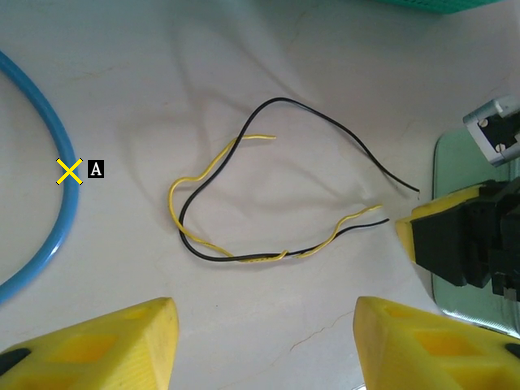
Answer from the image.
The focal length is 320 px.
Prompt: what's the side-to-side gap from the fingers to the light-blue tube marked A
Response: 12.6 centimeters left.

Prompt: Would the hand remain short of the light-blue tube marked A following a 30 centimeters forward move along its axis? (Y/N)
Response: N.

